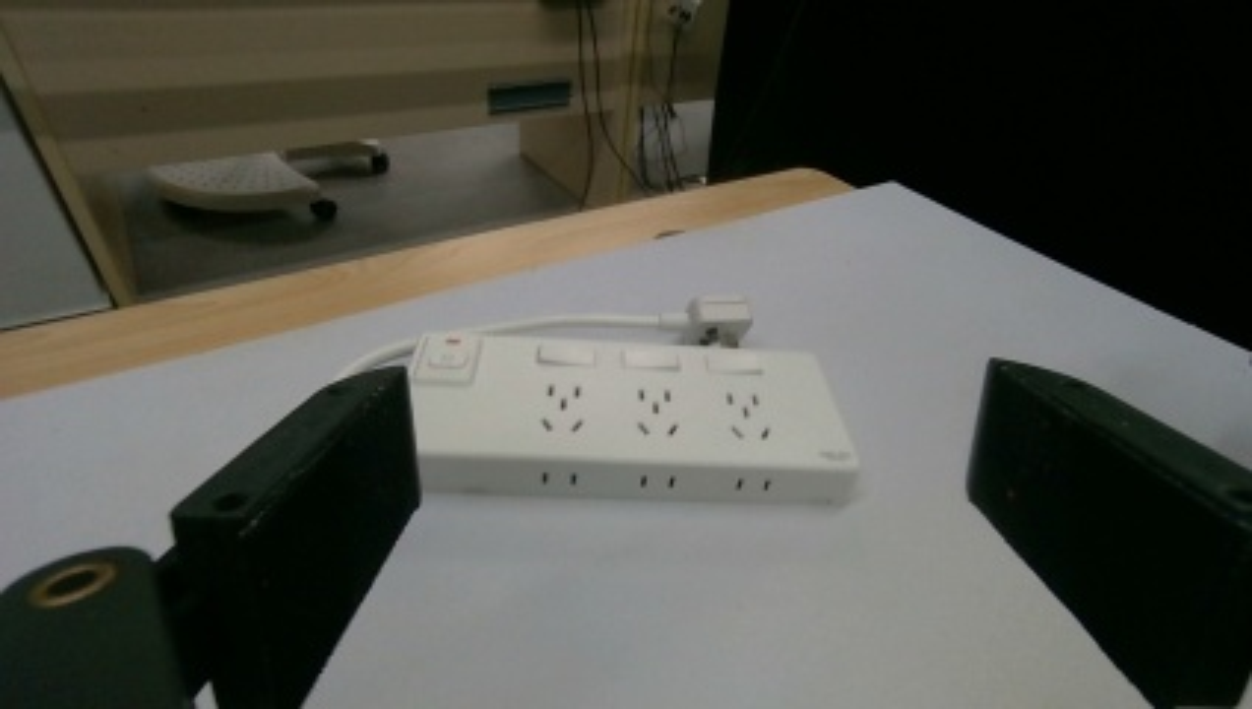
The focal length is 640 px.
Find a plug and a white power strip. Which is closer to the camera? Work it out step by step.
Plug: at (719, 314), depth ≈ 36.1 cm
White power strip: at (550, 418), depth ≈ 29.4 cm
Comparison: 29.4 < 36.1
Closer to the camera: white power strip
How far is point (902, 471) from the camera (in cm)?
32.2
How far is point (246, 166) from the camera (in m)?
1.674
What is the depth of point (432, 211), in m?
1.849
